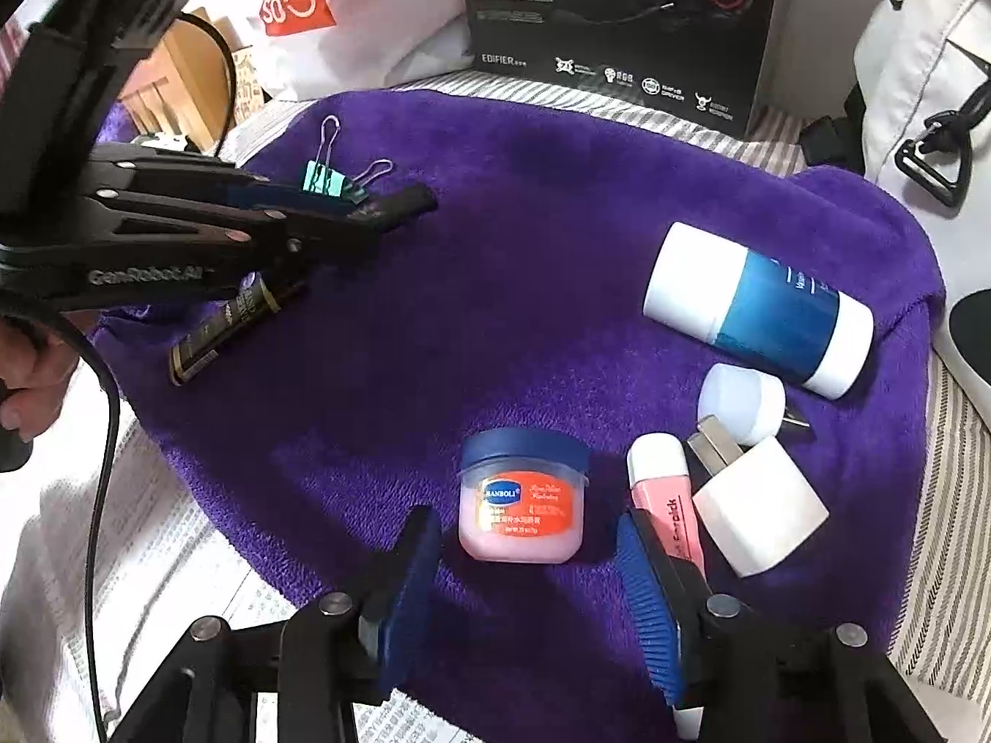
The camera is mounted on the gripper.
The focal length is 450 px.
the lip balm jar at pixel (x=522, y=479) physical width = 3 cm
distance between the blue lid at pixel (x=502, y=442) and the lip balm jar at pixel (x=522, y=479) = 1 cm
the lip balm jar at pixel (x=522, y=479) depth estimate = 11 cm
